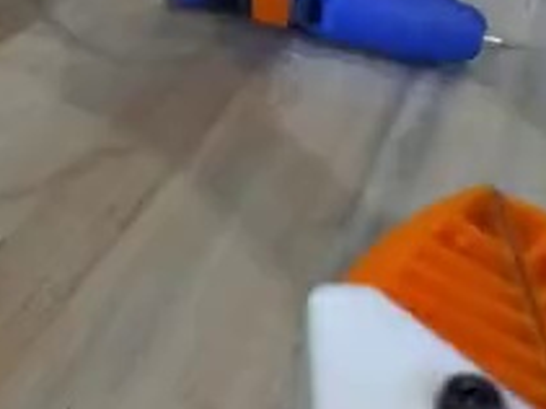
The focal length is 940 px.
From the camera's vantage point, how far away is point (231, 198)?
478 millimetres

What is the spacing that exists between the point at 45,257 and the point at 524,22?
42.9 centimetres

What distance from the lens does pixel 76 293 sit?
1.334 ft

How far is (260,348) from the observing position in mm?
399

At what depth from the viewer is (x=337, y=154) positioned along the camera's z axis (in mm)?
522

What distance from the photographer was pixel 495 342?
128 mm

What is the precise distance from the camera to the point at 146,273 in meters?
0.42

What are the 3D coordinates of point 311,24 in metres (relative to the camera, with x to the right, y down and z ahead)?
(0.025, -0.115, 0.600)

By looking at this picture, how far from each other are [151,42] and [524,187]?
0.24 m

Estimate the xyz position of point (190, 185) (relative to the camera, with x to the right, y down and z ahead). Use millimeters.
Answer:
(-42, -10, 480)

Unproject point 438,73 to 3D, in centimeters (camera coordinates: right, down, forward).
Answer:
(10.7, -8.5, 61.2)

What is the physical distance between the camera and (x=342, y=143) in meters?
0.53

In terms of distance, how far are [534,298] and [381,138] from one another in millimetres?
407

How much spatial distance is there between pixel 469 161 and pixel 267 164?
0.391ft

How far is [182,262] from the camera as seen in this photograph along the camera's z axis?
434 millimetres

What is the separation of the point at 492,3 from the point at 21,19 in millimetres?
351

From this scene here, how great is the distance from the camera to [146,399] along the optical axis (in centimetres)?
36.9
